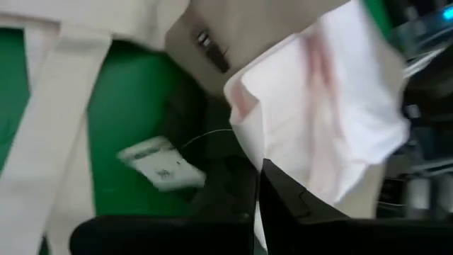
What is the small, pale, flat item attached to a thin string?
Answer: A tag
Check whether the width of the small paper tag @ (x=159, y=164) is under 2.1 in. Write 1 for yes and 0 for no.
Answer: 1
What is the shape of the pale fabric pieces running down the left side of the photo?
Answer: Long, flat strips
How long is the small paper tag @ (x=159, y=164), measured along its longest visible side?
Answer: 2.0 in
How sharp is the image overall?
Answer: The image is noticeably blurry.
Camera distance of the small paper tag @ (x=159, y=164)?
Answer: 6.2 in
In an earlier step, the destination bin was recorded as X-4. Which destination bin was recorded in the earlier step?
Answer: The destination bin was recorded as X-4.
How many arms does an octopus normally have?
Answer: An octopus normally has eight arms.
